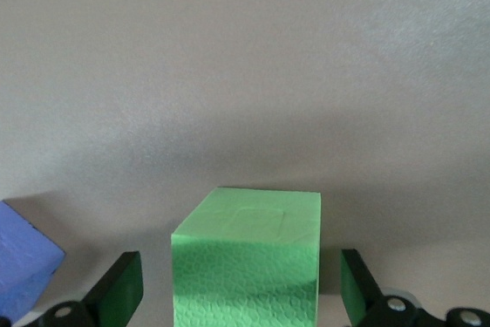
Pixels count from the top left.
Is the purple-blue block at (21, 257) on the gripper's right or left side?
Left
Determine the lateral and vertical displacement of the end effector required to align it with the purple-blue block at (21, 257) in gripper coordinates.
Left by 13.7 cm; down by 2.1 cm
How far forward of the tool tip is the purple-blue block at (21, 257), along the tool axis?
About 3.8 cm
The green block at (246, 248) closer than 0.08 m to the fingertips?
Yes
